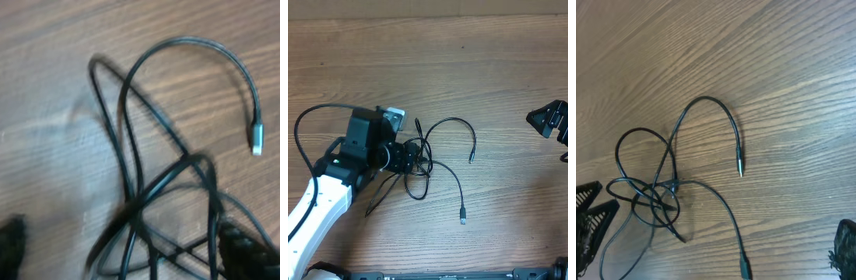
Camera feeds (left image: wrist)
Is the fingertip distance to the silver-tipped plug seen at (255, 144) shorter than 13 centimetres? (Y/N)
N.
